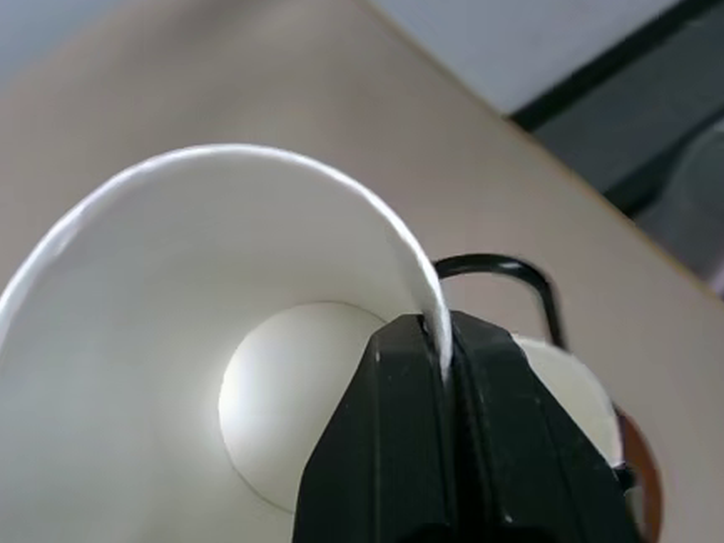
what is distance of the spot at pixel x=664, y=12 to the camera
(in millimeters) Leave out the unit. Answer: 1043
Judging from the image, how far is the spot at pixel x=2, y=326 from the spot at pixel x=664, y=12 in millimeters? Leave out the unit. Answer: 1168
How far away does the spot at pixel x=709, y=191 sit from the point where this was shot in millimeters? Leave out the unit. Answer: 441
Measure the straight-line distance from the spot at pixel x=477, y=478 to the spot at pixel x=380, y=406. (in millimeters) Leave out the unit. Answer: 12
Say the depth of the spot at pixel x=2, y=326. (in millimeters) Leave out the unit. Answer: 87
